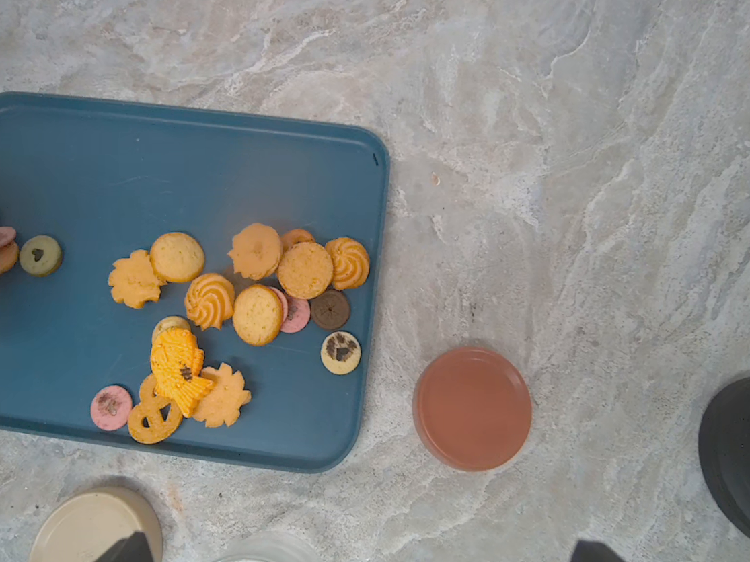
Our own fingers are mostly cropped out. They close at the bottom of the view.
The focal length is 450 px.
(1) Straight-line distance, gripper fingertips to the round tan lid at pixel 469,394? A rough figure will do. Answer in a sentence.
Solution: I'd put it at 24 cm.
(2) how much left or right till im lined up with the blue tray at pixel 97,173
A rough figure will do. Tell me briefly.
Solution: Something like 23 cm to the left.
(3) Advance the TCP 20 cm along its approach direction: would it remain short of the blue tray?
Solution: Yes.
